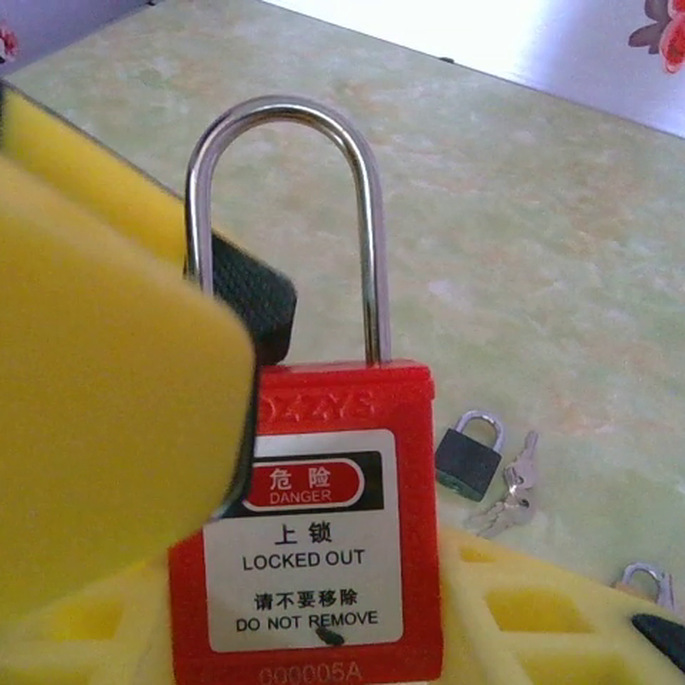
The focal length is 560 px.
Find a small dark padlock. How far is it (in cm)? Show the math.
Location: (467, 464)
Edge pixels: (443, 438), (498, 466)
Span in pixels = sqrt((498 - 443)^2 + (466 - 438)^2) = 62 px
Real span ≈ 3.1 cm
Distance from the camera = focal length * real span / span in pixels = 560 * 3.1 / 62 = 28.0 cm
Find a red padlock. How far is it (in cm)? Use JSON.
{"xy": [311, 584], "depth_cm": 7.5}
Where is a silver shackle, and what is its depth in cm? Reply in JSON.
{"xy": [254, 113], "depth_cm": 8.3}
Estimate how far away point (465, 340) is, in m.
0.358
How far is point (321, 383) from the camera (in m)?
0.075
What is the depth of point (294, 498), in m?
0.075
